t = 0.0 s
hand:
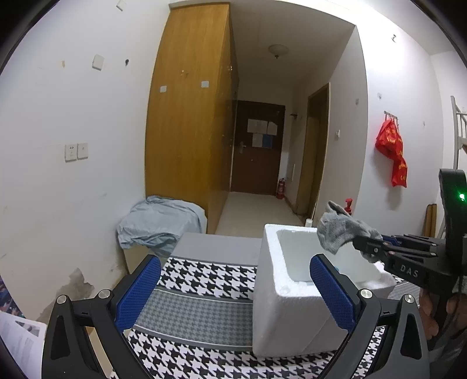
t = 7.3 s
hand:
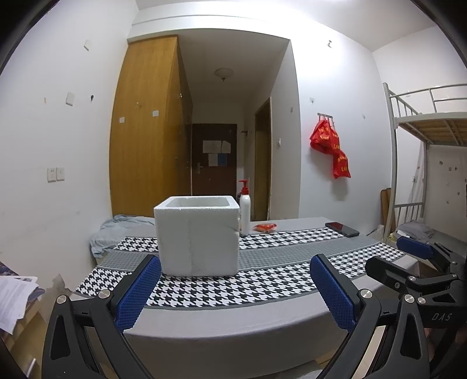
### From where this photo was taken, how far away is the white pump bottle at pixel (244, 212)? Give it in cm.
approx. 63.2 cm

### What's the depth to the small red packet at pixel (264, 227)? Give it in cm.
approx. 68.0 cm

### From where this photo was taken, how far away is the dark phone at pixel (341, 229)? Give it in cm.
approx. 64.3 cm

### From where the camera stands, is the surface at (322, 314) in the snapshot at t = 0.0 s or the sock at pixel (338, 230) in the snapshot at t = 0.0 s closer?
the surface at (322, 314) in the snapshot at t = 0.0 s

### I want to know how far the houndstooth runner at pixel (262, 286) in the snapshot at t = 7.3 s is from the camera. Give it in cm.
approx. 34.5 cm

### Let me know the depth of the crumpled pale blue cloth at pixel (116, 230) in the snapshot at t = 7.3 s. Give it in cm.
approx. 125.0 cm

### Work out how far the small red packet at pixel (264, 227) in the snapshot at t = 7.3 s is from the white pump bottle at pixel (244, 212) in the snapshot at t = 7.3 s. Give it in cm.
approx. 11.0 cm

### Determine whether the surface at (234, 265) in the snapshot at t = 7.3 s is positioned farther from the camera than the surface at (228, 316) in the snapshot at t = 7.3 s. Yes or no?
yes

